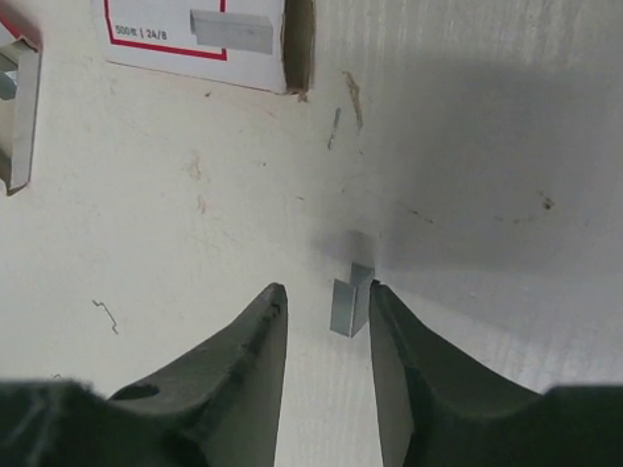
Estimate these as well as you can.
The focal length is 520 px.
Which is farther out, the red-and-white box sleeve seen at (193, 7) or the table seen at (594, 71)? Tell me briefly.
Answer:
The red-and-white box sleeve, by depth.
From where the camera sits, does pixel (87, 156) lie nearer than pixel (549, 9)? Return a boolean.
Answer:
false
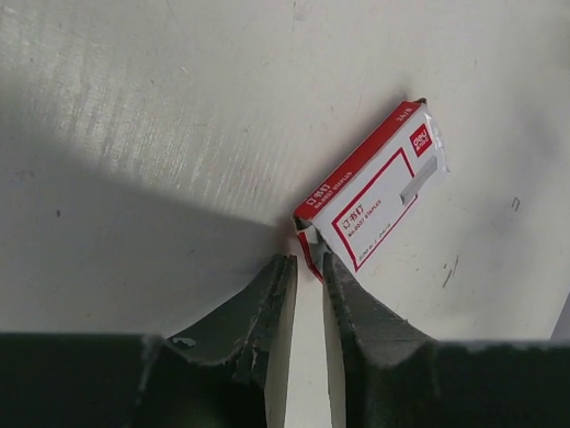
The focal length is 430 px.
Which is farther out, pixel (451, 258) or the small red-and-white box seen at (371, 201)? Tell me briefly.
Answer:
Pixel (451, 258), by depth.
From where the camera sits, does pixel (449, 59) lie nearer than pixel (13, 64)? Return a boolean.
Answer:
false
